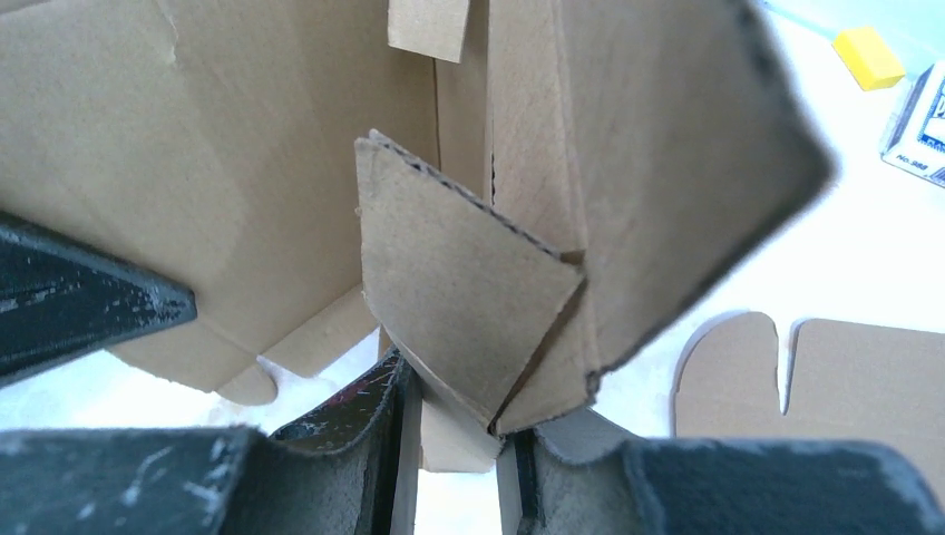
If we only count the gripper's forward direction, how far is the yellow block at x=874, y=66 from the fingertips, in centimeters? 25.7 cm
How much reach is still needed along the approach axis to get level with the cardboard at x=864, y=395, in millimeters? 37 mm
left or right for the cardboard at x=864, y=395 right
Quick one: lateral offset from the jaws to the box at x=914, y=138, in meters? right by 0.296 m
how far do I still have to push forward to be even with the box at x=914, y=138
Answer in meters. 0.188 m
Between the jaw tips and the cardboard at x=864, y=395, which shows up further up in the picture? the jaw tips
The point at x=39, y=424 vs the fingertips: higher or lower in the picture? lower
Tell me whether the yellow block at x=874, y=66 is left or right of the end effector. right
